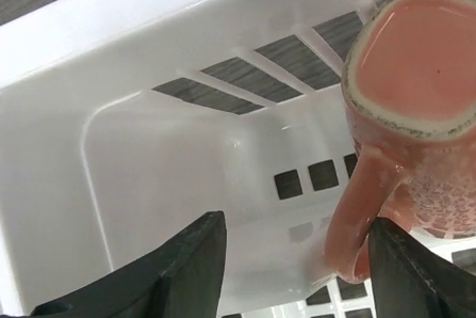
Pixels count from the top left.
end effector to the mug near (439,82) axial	0.011 m
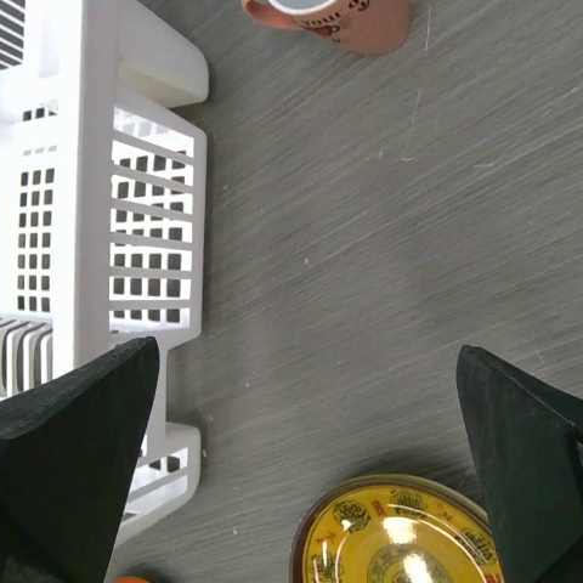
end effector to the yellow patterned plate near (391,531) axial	0.007 m
